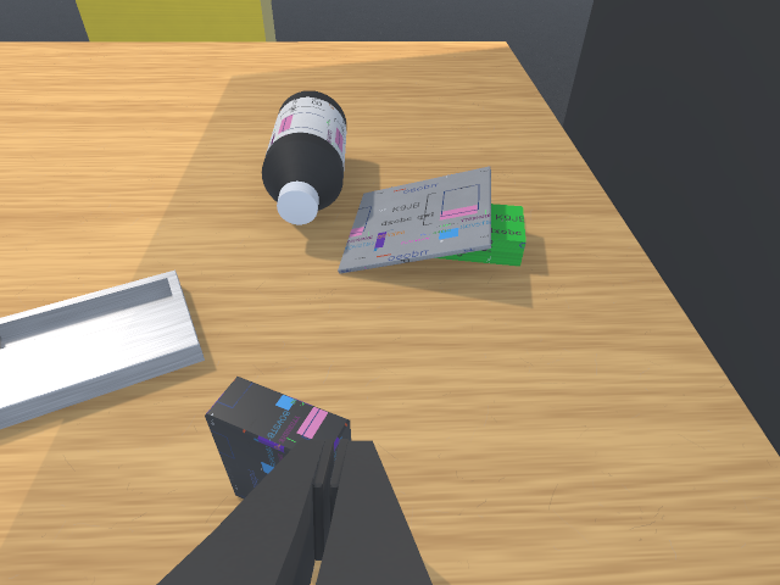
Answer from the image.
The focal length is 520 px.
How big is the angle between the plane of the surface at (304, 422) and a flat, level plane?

0°

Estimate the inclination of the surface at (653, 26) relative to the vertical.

0°

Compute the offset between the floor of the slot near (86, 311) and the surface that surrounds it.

1.0cm

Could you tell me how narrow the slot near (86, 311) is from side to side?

2.3cm

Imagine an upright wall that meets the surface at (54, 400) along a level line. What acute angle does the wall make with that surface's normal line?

90°

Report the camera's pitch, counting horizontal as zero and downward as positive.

42°

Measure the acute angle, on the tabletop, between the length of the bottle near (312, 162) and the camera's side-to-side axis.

88°

